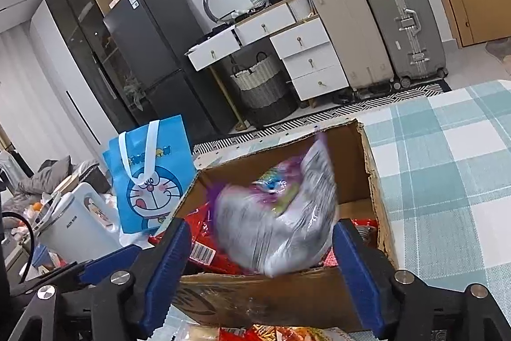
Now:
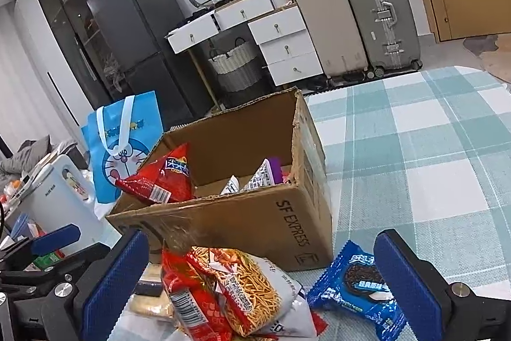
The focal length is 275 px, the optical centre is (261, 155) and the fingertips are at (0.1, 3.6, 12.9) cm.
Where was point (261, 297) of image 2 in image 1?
out of view
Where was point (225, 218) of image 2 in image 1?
[290, 288]
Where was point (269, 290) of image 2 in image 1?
out of view
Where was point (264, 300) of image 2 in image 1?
out of view
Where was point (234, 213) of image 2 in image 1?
[303, 284]
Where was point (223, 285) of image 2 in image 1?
out of view
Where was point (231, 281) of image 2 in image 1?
out of view
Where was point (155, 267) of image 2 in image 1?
[202, 331]
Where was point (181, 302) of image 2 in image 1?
out of view
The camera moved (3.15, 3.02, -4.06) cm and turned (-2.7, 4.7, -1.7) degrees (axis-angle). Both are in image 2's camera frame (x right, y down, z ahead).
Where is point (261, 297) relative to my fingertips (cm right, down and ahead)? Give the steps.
Same point in image 1: out of view, so can't triangulate
Depth by eye ~ 15.2 cm
Right of the camera ~ 0.0 cm
Down from the camera ~ 8.7 cm
From the fingertips = (right, down, depth) - fingertips = (0.0, 8.7, 15.2) - (0.1, 3.6, 12.9) = (-0.1, 5.1, 2.3) cm
Would closing now pinch that exact spot? no
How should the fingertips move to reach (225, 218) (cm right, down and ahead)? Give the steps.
Same point in image 1: (290, 288)
Lens distortion: too large to triangulate
Depth by eye ~ 19.6 cm
Right of the camera ~ -2.7 cm
Down from the camera ~ 4.6 cm
From the fingertips = (right, down, depth) - fingertips = (-2.7, 4.6, 19.6) - (0.1, 3.6, 12.9) = (-2.8, 1.0, 6.7) cm
Would closing now pinch that exact spot? no
